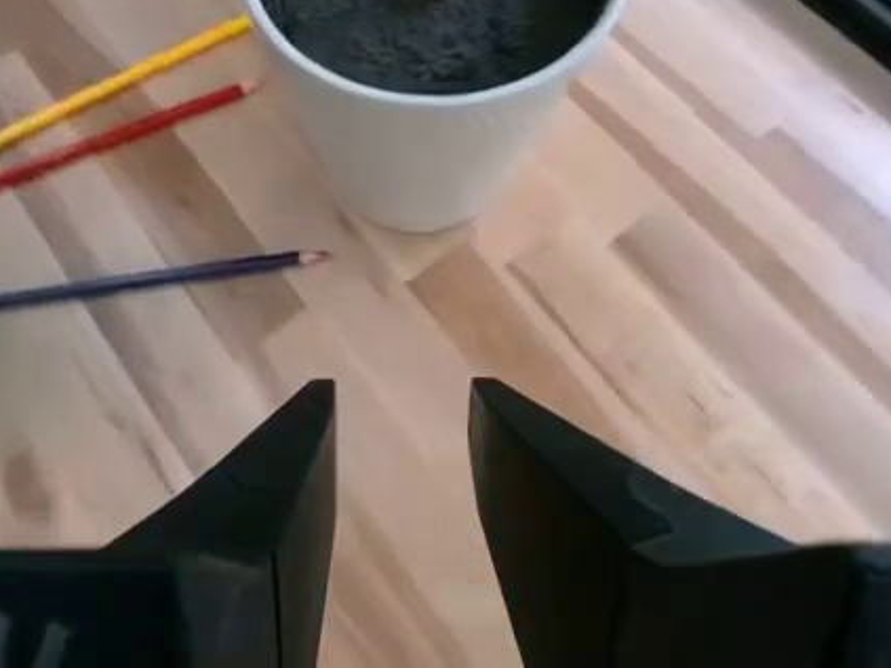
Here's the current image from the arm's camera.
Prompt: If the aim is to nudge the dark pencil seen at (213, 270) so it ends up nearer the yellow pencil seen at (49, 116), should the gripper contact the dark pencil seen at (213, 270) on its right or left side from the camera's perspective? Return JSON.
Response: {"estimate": "right"}

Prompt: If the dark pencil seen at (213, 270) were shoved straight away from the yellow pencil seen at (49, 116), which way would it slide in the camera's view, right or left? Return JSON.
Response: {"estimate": "right"}

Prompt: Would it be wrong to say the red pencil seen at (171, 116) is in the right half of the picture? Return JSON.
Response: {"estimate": "yes"}

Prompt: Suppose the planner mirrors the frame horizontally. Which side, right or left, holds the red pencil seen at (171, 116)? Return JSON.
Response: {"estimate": "right"}

